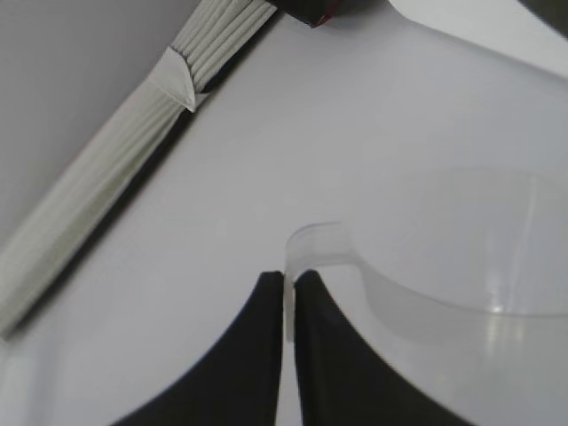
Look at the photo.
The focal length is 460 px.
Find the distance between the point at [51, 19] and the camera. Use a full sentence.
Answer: The camera sees the point at [51, 19] at a depth of 889 millimeters.
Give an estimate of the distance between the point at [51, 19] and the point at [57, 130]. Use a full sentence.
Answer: The Euclidean distance from the point at [51, 19] to the point at [57, 130] measures 218 millimeters.
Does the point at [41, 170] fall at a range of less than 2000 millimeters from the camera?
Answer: Yes.
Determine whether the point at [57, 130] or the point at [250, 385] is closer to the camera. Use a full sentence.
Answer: For the point at [57, 130] versus the point at [250, 385], closer to the camera is the point at [250, 385].
